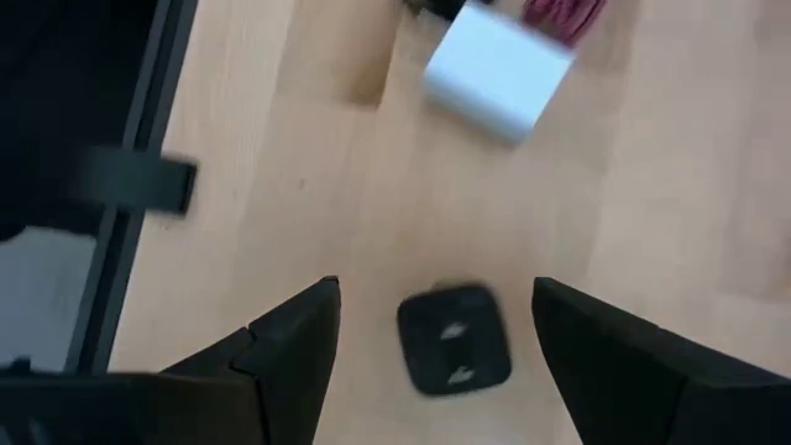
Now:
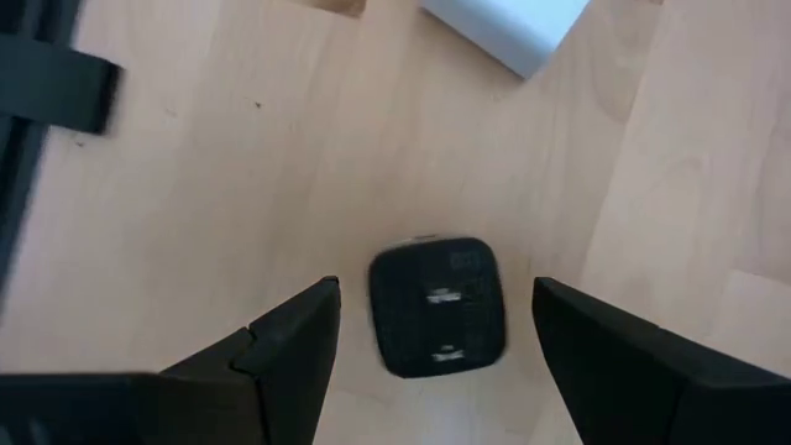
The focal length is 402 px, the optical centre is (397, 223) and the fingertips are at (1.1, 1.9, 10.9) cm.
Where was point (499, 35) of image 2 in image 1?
[490, 117]
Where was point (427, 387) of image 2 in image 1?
[449, 405]
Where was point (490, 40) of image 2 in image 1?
[481, 119]
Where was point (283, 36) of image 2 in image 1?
[319, 127]
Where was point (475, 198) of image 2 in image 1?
[482, 246]
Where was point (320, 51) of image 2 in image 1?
[349, 136]
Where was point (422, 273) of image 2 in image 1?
[438, 312]
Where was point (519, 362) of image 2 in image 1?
[528, 382]
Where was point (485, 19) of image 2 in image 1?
[477, 106]
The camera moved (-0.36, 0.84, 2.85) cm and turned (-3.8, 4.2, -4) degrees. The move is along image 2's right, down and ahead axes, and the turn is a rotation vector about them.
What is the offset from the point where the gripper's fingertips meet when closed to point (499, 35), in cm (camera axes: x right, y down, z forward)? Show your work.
Same point in image 1: (490, 117)
Lens distortion: small
Corrected for the turn = (490, 117) rotated by (3.8, -4.2, 4) degrees = (469, 96)
Disparity in y = 96 - 35 = 61 px
Pixels from centre = 96 - 223 = -127 px
Depth = (focal length * move down - pixels from centre * move ahead) / disparity = (402 * 0.84 - (-127) * 2.85) / 61 = (337.68 - (-361.95)) / 61 = 699.63 / 61 = 11.5 cm
Right of the camera = (x - centre x) * depth / focal length = (499 - 397) * 11.5 / 402 = 2.9 cm
Down from the camera = (y - centre y) * depth / focal length = (35 - 223) * 11.5 / 402 = -5.4 cm
Offset = (right, down, depth) - fingertips = (2.9, -5.4, 11.5) - (1.1, 1.9, 10.9) = (1.8, -7.3, 0.6) cm
Between the fingers? no
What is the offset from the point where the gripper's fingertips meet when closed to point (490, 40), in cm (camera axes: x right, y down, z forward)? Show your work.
Same point in image 1: (481, 119)
Lens distortion: small
Corrected for the turn = (481, 119) rotated by (3.8, -4.2, 4) degrees = (460, 97)
Disparity in y = 97 - 40 = 57 px
Pixels from centre = 97 - 223 = -126 px
Depth = (focal length * move down - pixels from centre * move ahead) / disparity = (402 * 0.84 - (-126) * 2.85) / 57 = (337.68 - (-359.1)) / 57 = 696.78 / 57 = 12.2 cm
Right of the camera = (x - centre x) * depth / focal length = (490 - 397) * 12.2 / 402 = 2.8 cm
Down from the camera = (y - centre y) * depth / focal length = (40 - 223) * 12.2 / 402 = -5.6 cm
Offset = (right, down, depth) - fingertips = (2.8, -5.6, 12.2) - (1.1, 1.9, 10.9) = (1.7, -7.5, 1.3) cm
Between the fingers? no
